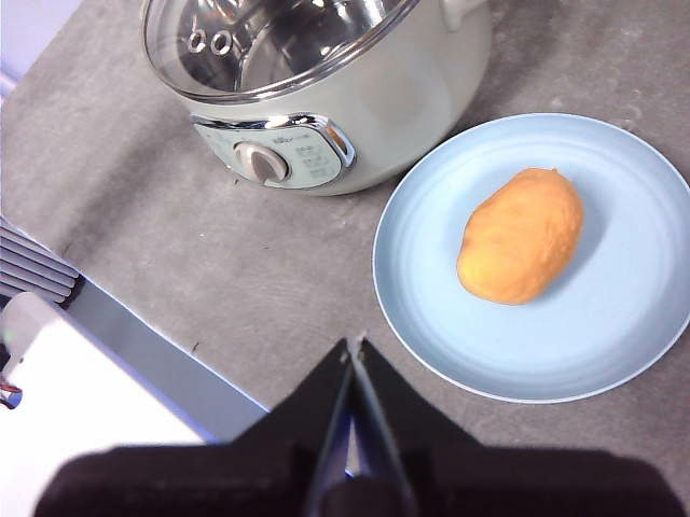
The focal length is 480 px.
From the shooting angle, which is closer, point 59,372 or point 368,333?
point 368,333

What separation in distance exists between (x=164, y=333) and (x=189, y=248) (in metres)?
0.08

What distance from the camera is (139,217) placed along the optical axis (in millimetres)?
495

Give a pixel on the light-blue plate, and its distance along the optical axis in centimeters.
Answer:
[604,345], 29.1 centimeters

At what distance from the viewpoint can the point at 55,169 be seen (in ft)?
1.92

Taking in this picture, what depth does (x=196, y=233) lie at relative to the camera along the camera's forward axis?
0.46 meters

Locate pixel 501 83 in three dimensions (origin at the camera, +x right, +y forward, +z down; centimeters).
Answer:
(12.1, 39.8, -14.2)

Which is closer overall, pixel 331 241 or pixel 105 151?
pixel 331 241

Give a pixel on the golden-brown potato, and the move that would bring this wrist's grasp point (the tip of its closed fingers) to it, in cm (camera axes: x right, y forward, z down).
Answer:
(520, 235), offset (9.6, 14.6, -3.8)

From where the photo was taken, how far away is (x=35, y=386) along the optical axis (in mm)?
451

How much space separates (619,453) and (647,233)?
5.30 inches

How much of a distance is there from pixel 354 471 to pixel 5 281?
1.57 meters

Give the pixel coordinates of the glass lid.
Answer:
[270,49]

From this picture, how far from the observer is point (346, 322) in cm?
36.3

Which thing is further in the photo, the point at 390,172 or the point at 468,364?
the point at 390,172

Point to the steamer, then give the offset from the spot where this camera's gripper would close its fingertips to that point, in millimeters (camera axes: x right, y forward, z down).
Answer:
[422,97], offset (46, 192, -133)

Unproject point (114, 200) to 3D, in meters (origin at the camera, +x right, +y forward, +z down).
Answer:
(-0.254, 0.520, -0.060)

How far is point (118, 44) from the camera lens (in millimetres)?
650

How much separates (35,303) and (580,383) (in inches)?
20.01

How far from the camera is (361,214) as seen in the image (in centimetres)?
39.6

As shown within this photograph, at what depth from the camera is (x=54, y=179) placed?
22.76 inches
